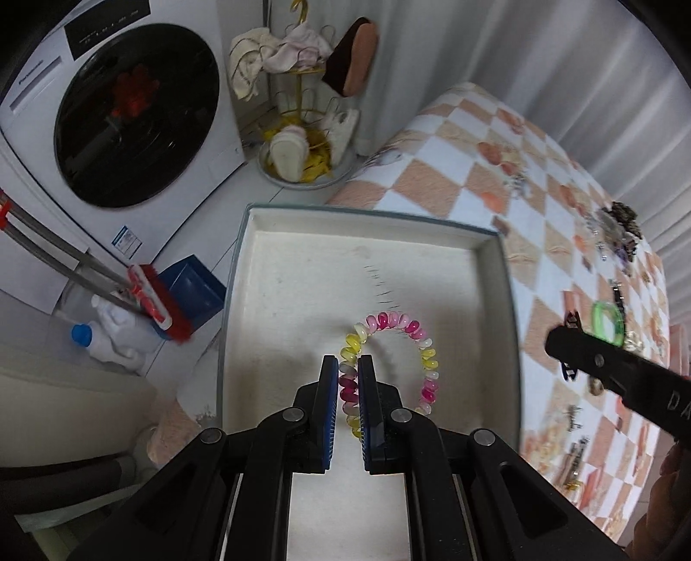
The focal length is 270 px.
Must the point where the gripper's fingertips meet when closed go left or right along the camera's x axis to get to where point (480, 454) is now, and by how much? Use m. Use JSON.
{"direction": "right", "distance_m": 0.036}

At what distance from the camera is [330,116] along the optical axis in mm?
775

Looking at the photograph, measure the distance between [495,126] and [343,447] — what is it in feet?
1.641

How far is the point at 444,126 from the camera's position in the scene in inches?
11.91

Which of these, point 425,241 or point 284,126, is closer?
point 425,241

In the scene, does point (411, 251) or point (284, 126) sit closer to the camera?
point (411, 251)

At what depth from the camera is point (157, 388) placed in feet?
2.102

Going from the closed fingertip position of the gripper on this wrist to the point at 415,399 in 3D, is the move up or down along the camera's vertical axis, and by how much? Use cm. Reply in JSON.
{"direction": "down", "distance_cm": 4.2}

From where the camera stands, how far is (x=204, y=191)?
0.786 metres

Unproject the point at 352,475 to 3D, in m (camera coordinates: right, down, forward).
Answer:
(0.003, 0.129, 0.158)

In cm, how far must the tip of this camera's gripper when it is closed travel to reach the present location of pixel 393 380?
6.7

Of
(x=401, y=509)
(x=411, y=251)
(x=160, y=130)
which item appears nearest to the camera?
(x=401, y=509)

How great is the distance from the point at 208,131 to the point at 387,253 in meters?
0.763

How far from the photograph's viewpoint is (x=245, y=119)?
958mm

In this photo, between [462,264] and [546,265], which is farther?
[546,265]

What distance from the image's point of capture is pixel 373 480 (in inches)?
6.22

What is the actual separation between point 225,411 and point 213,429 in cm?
8.7

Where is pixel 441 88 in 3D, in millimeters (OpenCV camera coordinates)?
(277, -618, 585)

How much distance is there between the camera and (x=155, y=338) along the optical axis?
0.642 meters

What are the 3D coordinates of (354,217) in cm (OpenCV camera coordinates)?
(0.5, -5.8, 19.6)

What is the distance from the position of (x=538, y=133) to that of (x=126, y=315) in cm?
106.3

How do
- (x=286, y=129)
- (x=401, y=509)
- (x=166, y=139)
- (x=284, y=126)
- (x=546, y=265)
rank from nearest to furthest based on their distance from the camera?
(x=401, y=509)
(x=546, y=265)
(x=166, y=139)
(x=286, y=129)
(x=284, y=126)

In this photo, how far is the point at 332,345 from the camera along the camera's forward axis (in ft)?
0.612

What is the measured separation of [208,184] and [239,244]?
826 mm

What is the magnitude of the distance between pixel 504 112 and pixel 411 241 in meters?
0.436

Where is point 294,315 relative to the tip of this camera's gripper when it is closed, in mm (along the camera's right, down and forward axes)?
(-39, -20, 60)

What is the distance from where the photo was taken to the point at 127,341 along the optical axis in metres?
0.543
